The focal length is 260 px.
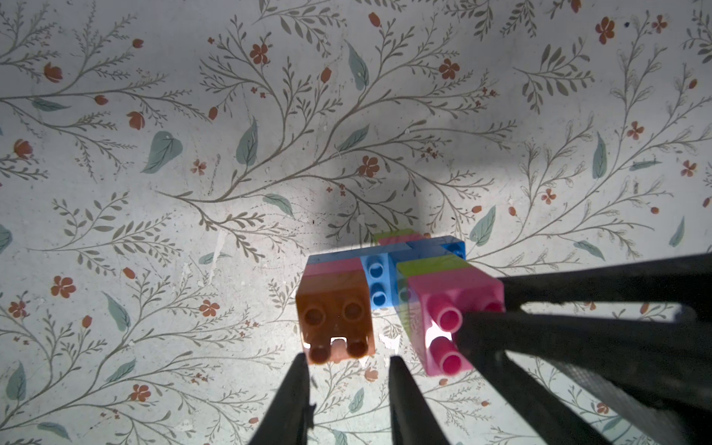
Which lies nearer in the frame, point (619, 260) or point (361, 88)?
point (361, 88)

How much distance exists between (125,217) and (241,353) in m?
0.130

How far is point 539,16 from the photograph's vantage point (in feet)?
0.642

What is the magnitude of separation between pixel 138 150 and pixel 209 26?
0.095 meters

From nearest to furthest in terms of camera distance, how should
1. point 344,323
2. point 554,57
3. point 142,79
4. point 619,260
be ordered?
point 344,323 < point 142,79 < point 554,57 < point 619,260

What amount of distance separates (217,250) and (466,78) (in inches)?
8.97

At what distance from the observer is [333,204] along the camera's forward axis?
0.658 feet

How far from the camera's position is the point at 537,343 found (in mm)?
74

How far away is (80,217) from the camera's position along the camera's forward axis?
7.32 inches

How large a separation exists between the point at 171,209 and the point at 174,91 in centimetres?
7.8

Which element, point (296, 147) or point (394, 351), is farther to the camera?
point (394, 351)

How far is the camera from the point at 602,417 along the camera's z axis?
249 millimetres

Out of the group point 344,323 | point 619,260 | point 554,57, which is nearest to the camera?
point 344,323

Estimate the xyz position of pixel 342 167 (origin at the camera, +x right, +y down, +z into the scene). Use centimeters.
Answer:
(-1.0, -3.9, 19.8)

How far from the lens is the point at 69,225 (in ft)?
0.610

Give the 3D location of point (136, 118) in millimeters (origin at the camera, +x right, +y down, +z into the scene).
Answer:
(-154, -68, 181)

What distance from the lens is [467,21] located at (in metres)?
0.192

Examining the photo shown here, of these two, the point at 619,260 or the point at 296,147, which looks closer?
the point at 296,147

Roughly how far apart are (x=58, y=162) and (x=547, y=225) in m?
0.377

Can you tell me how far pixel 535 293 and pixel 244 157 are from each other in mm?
192

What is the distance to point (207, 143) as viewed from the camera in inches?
7.36

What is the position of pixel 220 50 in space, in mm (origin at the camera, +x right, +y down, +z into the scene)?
(-94, -112, 180)

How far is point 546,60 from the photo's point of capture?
201 mm
